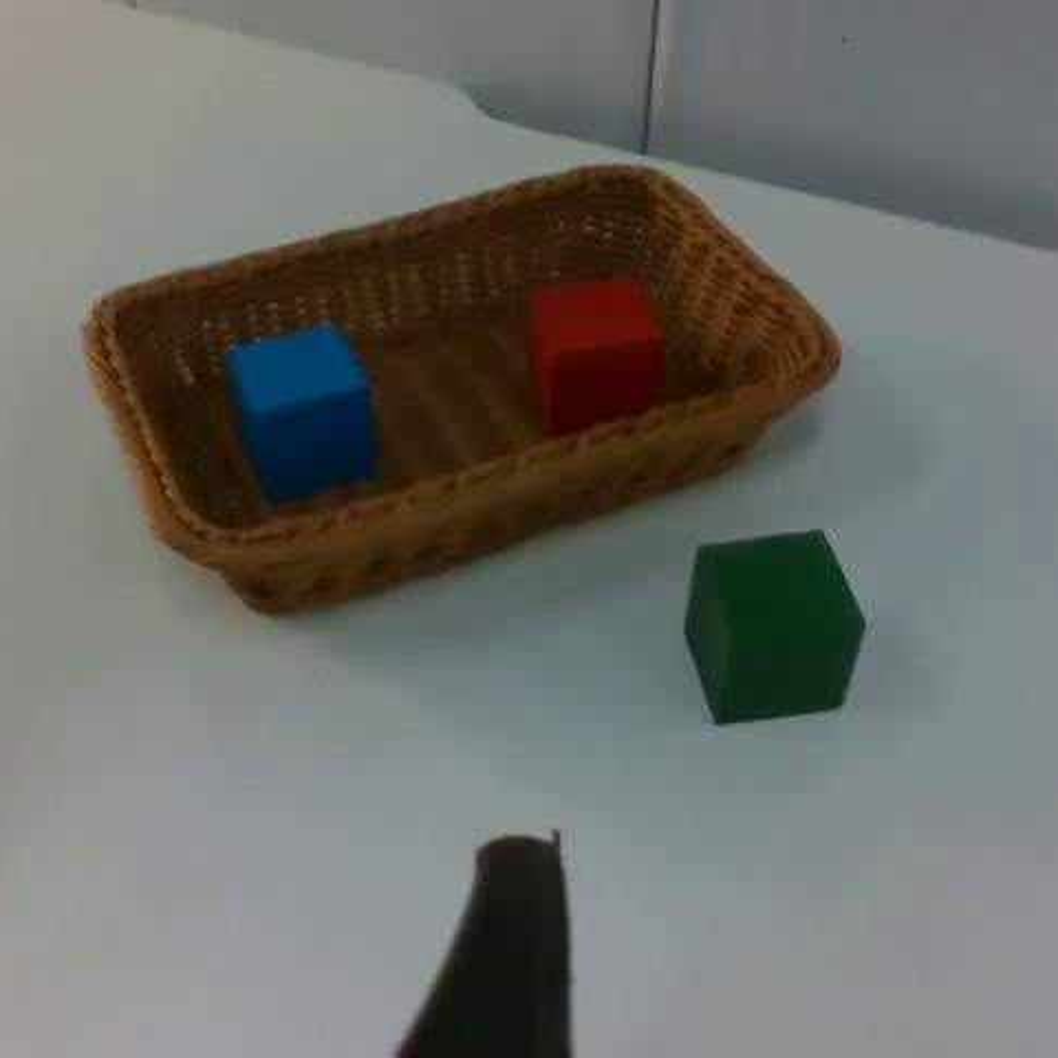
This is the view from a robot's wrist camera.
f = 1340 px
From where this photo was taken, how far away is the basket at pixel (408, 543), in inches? Roughly 20.8 inches.
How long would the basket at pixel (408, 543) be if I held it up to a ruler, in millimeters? It's about 290 millimeters long.
